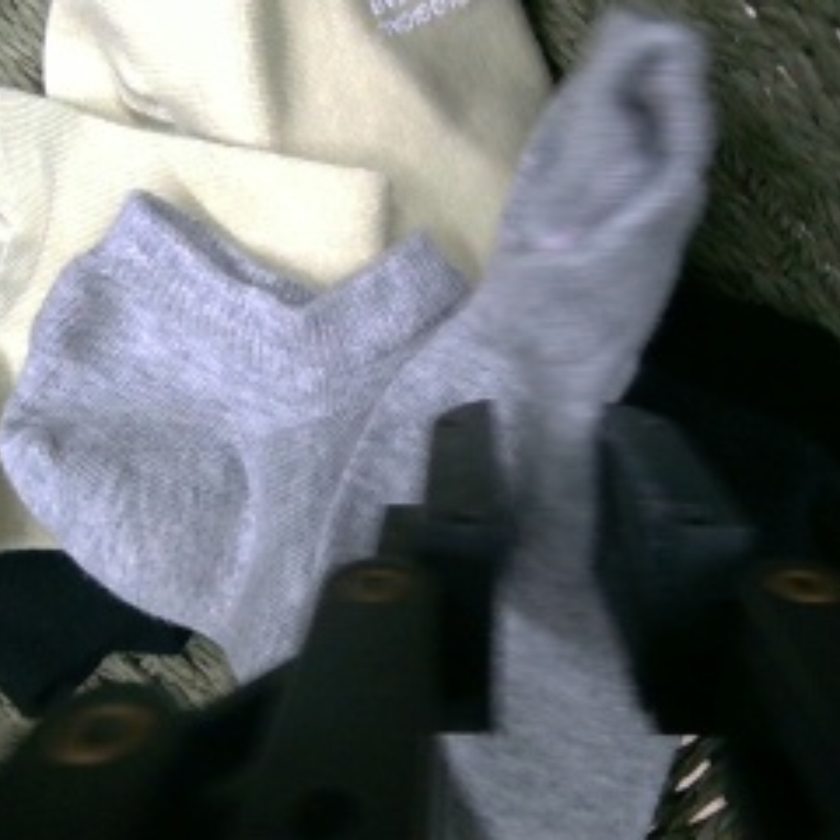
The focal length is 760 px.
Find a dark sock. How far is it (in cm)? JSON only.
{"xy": [26, 621], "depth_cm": 14.3}
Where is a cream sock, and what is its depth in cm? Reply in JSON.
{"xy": [89, 194], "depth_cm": 13.0}
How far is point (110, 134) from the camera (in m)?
0.131
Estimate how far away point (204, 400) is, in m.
0.129
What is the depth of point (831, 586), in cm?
7.0
